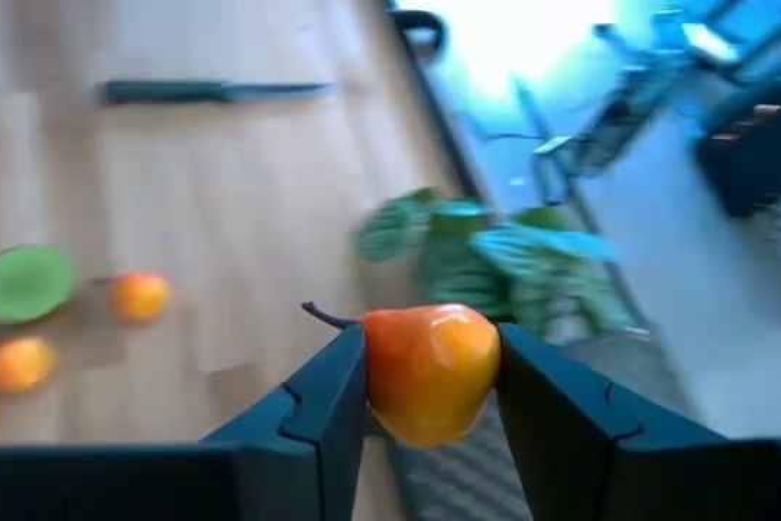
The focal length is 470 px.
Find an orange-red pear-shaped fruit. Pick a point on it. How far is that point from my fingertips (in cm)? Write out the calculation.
Where the fingertips would meet: at (438, 341), depth ≈ 10.9 cm
Orange-red pear-shaped fruit: at (427, 371), depth ≈ 9.0 cm
Forward = object depth - fingertip depth = 9.0 - 10.9 = -1.9 cm
Right of the fingertips ≈ -0.4 cm
Down from the fingertips ≈ 0.3 cm
Straight-line distance = √(forward² + right² + down²) = √((-1.9)² + (-0.4)² + 0.3²) = 2.0 cm
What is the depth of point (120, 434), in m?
0.291
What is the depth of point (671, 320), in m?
1.887
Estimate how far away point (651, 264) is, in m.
1.986
